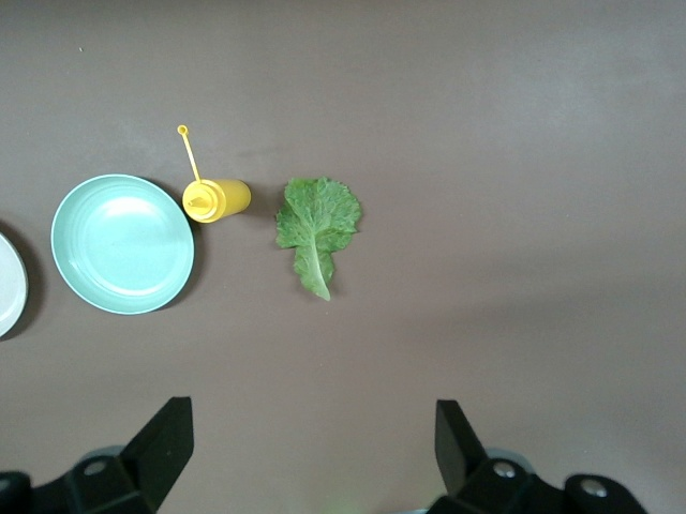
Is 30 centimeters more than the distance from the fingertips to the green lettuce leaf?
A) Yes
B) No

B

